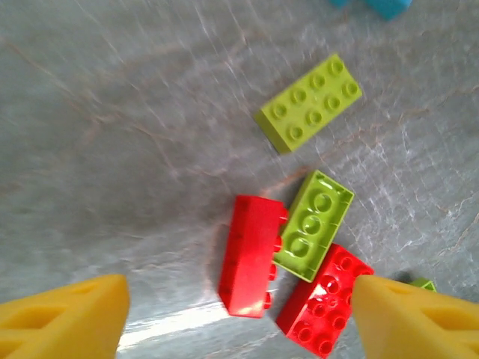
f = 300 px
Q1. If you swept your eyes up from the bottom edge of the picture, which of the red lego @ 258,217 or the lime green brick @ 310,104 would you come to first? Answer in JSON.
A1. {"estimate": "the red lego"}

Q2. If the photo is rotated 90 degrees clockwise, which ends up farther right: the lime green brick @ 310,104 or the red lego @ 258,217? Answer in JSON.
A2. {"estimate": "the lime green brick"}

